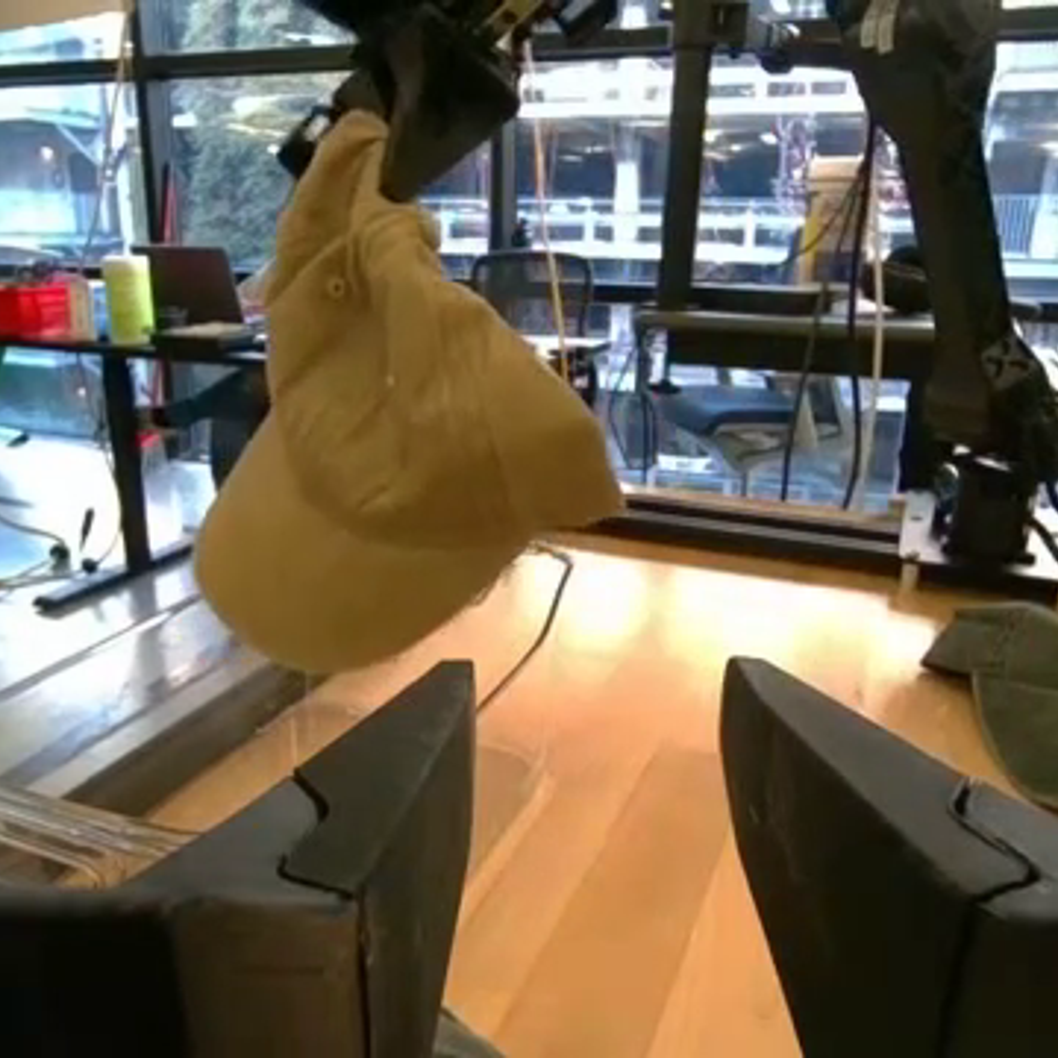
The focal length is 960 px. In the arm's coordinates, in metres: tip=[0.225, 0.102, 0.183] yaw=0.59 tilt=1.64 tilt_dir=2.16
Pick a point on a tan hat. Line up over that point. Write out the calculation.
Tan hat: pixel (424, 456)
Going straight down, the gripper lands: below the picture
Gap right in the picture ≈ -0.045 m
Gap up in the picture ≈ 0.248 m
Picture right, in the arm's axes = (cos(yaw), sin(yaw)) = (cos(0.59), sin(0.59)) = (0.831, 0.556)
Picture up, in the arm's axes = (-sin(yaw), cos(yaw)) = (-0.556, 0.831)
Move = gap right × picture right + gap up × picture up = -0.045 × (0.831, 0.556) + 0.248 × (-0.556, 0.831) = (-0.175, 0.181) m
New position = tip + move = (0.225, 0.102) + (-0.175, 0.181) = (0.050, 0.283) m
Length of the move = √((-0.175)² + 0.181²) = 0.252 m
Lined up to begin with (within 0.02 m)? 0.252 ≥ 0.02, so no
